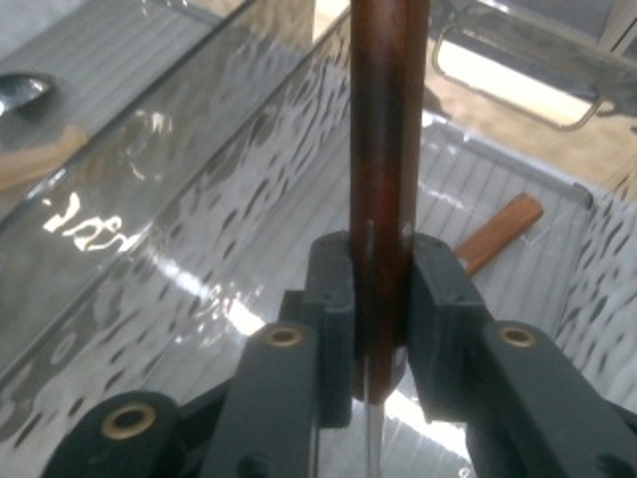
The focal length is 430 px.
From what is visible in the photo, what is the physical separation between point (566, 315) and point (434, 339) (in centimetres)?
16.4

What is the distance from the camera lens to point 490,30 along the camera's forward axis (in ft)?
0.674

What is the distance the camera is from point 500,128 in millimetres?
244

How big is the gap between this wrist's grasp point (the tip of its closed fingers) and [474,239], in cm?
12.3

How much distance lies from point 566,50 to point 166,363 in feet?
0.745

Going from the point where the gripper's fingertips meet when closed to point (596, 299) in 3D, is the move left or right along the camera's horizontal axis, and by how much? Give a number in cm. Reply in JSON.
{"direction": "right", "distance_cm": 10.6}

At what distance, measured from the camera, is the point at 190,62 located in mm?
165

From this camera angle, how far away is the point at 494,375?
0.063m

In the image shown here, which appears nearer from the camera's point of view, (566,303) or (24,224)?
(24,224)

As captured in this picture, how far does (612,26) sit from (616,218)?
5.251ft

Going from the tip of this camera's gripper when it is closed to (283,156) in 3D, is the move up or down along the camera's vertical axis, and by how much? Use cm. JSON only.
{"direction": "up", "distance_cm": 4.4}

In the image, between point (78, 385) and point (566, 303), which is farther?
point (566, 303)

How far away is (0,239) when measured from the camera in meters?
0.127

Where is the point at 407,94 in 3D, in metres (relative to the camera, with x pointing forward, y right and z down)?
(0.076, 0.016, -0.026)

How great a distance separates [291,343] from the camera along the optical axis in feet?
0.224

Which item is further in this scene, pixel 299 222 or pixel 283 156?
pixel 299 222

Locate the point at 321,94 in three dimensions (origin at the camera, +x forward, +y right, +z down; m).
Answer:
(0.204, 0.002, -0.068)

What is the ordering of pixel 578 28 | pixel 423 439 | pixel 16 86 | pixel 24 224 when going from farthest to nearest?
pixel 578 28, pixel 16 86, pixel 423 439, pixel 24 224

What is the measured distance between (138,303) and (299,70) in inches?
4.11

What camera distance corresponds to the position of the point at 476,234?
8.60 inches

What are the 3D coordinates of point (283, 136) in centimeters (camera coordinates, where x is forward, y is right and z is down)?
(18.6, -1.5, -4.4)

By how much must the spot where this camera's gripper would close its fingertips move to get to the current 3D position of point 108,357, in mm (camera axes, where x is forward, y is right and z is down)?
(34, -83, 33)

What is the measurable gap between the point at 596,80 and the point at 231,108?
173mm

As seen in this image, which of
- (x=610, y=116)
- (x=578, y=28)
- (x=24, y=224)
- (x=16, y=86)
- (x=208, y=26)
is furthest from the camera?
(x=578, y=28)

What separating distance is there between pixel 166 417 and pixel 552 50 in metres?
0.220

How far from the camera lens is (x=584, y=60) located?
7.60 inches

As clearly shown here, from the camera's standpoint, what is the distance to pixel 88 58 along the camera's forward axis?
10.32 inches
